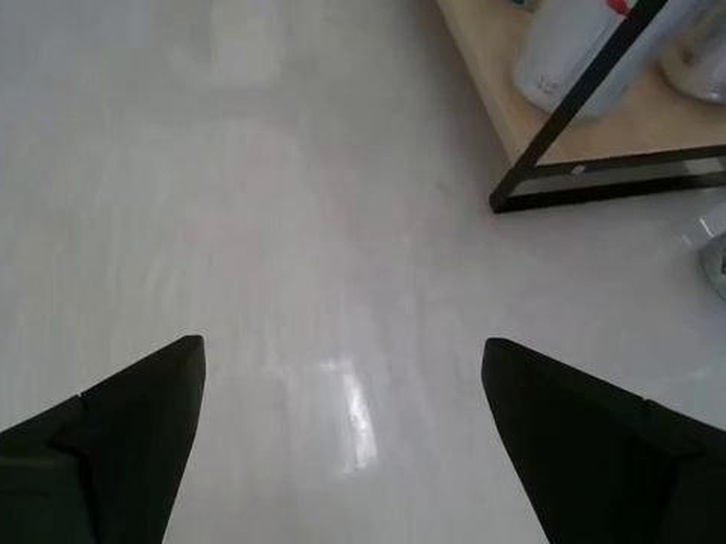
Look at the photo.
From the camera's view, which of left or right makes the statement 'the can at (x=575, y=23) lies to the ___ of the canned beverage at (x=720, y=59)' true?
=> left
If the can at (x=575, y=23) tows the canned beverage at (x=720, y=59) behind it, which way is the pair heading in the image, right or left?
=> left
